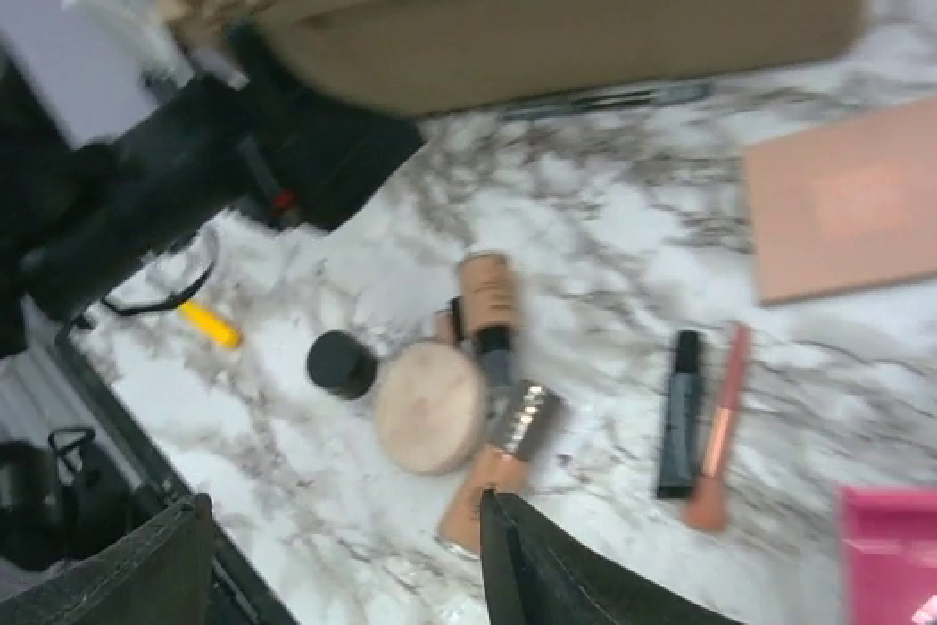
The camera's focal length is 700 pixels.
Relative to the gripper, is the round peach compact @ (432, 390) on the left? Nope.
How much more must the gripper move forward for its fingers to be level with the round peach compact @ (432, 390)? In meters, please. In the gripper's forward direction, the gap from the tips to the round peach compact @ (432, 390) measures 0.236 m.
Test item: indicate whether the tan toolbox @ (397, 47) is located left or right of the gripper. In the photo, the tan toolbox @ (397, 47) is found to the right of the gripper.
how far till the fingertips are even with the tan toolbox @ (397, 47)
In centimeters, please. Along the tool axis, the tan toolbox @ (397, 47) sits beyond the tool tip by 41.2 cm.
